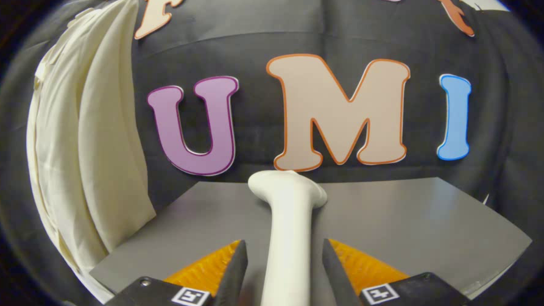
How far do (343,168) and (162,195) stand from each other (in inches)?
22.82

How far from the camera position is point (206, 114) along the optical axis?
477 mm

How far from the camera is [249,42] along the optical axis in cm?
40.8

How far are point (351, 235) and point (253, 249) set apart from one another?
108mm

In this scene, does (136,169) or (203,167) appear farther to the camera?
(203,167)

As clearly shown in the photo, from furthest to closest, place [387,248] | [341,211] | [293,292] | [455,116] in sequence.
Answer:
[455,116] → [341,211] → [387,248] → [293,292]

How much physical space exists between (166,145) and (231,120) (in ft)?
0.745

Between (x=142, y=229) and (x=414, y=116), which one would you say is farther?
(x=414, y=116)

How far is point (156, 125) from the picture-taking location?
19.78 inches

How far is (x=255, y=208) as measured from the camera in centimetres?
27.5

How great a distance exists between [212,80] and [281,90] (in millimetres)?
171

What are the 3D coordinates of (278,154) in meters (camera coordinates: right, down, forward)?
(0.015, 0.004, 0.488)

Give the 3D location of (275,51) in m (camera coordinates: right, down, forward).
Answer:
(0.002, -0.271, 0.409)

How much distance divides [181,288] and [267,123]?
429 mm

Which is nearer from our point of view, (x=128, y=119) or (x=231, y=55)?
(x=128, y=119)

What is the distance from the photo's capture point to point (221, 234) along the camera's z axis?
0.208m

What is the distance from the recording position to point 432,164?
1.450 feet

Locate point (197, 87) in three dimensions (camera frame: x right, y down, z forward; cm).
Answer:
(-18.8, -18.8, 44.9)

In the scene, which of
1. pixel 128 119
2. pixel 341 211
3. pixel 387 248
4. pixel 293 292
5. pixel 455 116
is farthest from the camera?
pixel 455 116

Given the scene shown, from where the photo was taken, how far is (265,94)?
441 millimetres

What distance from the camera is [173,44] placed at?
1.397 feet

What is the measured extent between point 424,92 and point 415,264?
19.14 inches

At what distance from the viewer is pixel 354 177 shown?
0.487 metres
